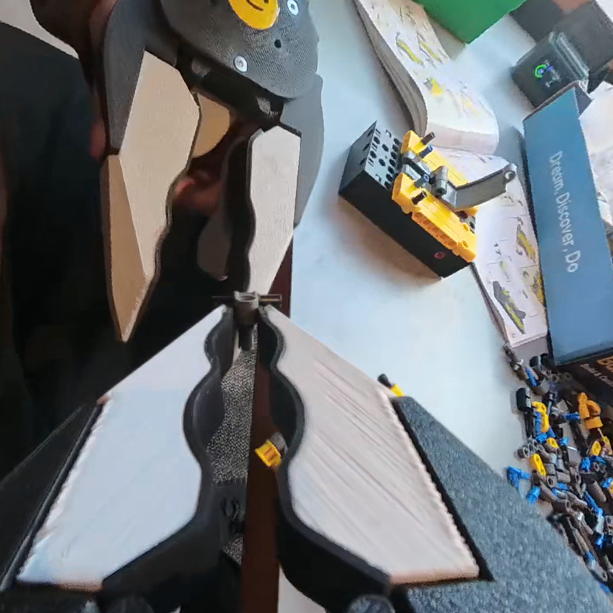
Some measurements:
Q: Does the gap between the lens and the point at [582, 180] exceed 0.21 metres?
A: yep
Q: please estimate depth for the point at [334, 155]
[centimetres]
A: roughly 33.9 centimetres
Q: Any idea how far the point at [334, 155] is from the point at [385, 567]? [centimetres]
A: roughly 30.8 centimetres
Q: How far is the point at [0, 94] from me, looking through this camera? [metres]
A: roughly 0.301 metres
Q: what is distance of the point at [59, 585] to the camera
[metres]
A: roughly 0.055 metres
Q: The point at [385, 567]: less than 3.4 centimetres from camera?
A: nope
